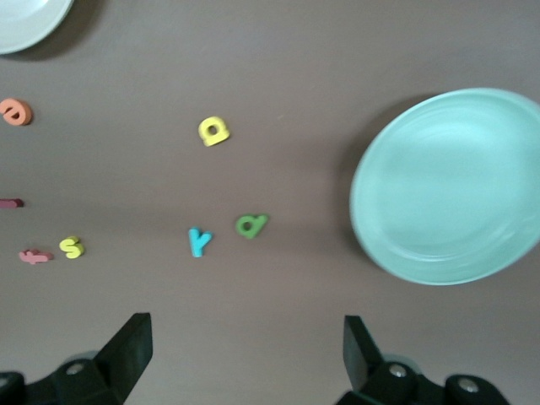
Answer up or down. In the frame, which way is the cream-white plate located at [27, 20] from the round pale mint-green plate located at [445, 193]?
up
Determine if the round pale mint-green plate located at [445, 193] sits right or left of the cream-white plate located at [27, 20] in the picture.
right
